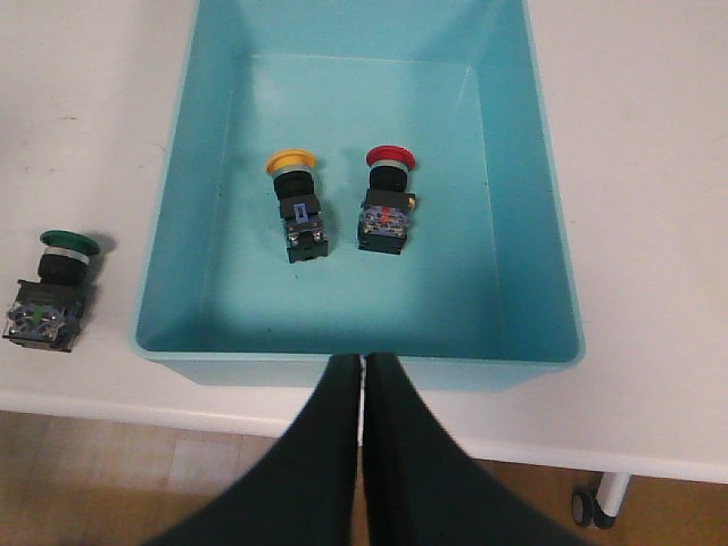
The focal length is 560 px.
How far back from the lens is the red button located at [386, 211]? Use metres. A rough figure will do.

0.40 meters.

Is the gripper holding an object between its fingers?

No, the gripper is not holding anything.

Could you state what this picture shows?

The picture shows push-button switches in and beside a light blue bin on a white table, with a dark gripper in the foreground.

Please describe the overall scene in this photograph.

A light blue, open bin rests on a white table, with a yellow-topped and a red-topped push-button switch inside it. A green-topped switch lies on the table to the left of the bin. The dark fingers of a gripper extend into view from the bottom, and a brown floor and a caster wheel are visible beyond the table's edge.

